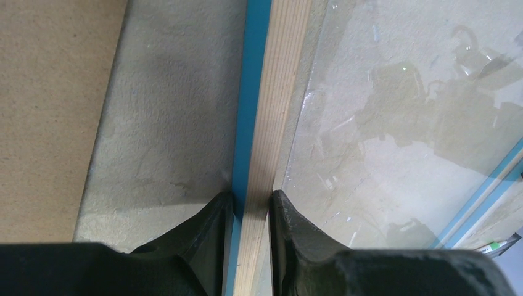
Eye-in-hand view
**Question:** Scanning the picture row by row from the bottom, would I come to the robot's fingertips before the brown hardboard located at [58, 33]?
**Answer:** Yes.

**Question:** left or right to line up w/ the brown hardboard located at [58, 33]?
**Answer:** Left.

